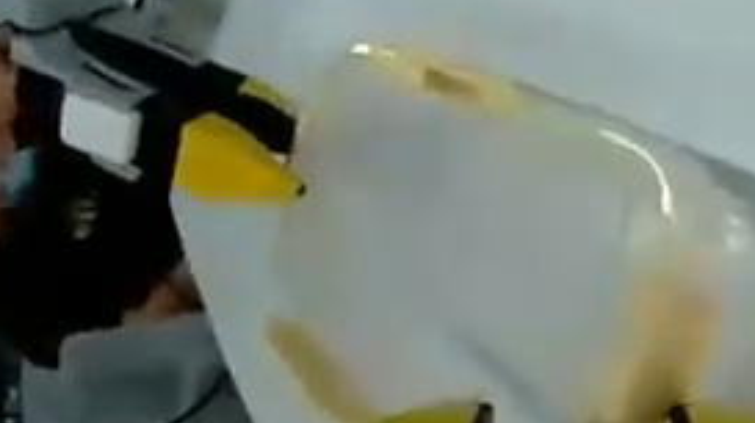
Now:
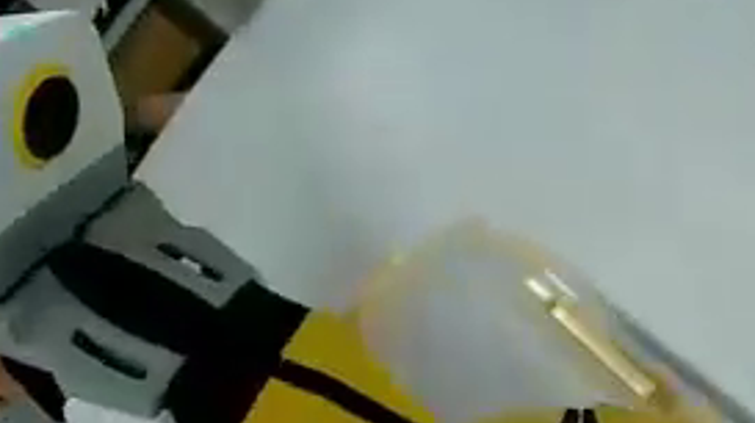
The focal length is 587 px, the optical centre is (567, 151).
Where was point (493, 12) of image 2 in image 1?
out of view
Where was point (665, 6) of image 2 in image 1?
out of view
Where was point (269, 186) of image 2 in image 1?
hidden
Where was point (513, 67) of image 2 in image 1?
out of view
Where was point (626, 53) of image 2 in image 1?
out of view
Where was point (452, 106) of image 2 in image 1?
out of view
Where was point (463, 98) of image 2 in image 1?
out of view
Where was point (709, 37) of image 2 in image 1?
out of view
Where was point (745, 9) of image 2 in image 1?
out of view
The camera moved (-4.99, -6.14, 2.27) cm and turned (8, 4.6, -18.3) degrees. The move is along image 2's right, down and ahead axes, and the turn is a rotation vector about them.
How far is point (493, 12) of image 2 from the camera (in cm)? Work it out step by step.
In image 1: out of view, so can't triangulate
Depth ≈ 37.1 cm
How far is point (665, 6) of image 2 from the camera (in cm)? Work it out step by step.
In image 1: out of view, so can't triangulate
Depth ≈ 30.1 cm
